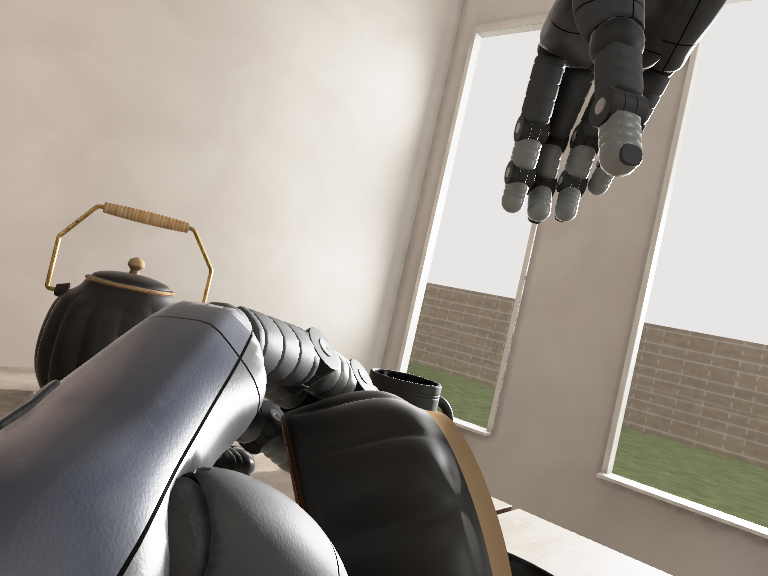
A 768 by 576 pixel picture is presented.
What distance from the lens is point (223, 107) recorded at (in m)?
2.525

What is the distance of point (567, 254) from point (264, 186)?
4.503 ft

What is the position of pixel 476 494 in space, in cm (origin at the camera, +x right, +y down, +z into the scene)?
(2.4, 5.4, 15.5)

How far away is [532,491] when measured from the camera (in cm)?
245.3

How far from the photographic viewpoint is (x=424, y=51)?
3.018 meters

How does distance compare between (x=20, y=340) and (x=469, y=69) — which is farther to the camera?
(x=469, y=69)

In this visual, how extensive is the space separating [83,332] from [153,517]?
0.580 metres

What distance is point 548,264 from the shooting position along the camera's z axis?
8.444 feet

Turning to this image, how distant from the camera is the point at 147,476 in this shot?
0.281ft

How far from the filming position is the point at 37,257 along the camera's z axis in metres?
2.222

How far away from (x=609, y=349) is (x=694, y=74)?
3.759 feet

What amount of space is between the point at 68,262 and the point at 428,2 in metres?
2.120

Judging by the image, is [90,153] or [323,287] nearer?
[90,153]

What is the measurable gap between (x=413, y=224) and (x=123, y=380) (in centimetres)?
300.5

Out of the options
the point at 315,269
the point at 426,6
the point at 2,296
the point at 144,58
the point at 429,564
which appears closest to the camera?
the point at 429,564

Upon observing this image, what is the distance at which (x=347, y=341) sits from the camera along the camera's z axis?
2944mm

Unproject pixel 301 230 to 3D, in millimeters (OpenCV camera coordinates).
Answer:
(-388, -271, 2762)

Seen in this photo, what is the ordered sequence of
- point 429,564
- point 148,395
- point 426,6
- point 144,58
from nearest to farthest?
1. point 148,395
2. point 429,564
3. point 144,58
4. point 426,6

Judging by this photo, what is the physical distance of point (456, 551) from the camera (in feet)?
0.459

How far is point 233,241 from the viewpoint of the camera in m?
2.601

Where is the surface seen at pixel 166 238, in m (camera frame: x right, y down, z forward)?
(-0.910, -0.207, 2.455)

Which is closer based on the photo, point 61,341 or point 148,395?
point 148,395

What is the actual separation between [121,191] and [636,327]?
2.109 m
